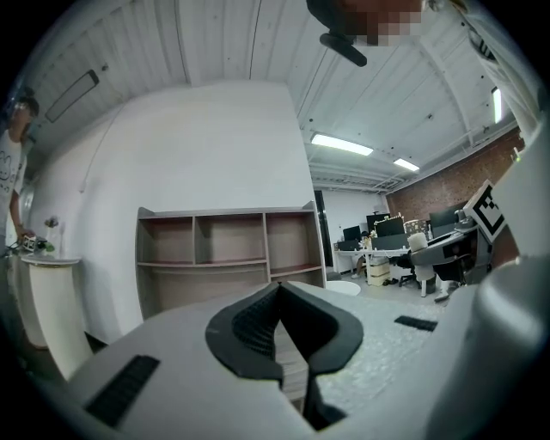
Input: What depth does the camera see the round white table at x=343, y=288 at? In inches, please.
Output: about 41 in
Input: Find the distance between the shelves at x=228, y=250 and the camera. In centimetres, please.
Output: about 63 cm
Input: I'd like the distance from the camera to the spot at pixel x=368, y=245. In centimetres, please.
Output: about 256 cm
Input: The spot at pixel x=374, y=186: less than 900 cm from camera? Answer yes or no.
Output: yes
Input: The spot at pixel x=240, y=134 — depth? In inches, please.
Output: about 32 in
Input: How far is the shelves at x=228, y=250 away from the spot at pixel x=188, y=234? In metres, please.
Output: about 0.23 m
